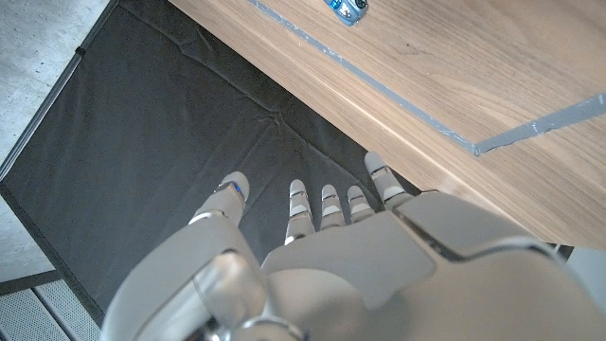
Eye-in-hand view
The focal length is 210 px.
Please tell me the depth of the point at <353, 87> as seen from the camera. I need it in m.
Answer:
0.386 metres.
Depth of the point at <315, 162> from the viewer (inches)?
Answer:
24.8 inches.
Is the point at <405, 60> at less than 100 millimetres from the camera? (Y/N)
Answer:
N.
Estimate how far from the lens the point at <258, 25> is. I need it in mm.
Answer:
441 millimetres.
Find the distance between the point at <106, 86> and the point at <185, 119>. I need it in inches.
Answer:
14.0 inches.
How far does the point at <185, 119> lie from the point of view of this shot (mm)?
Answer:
690 millimetres.
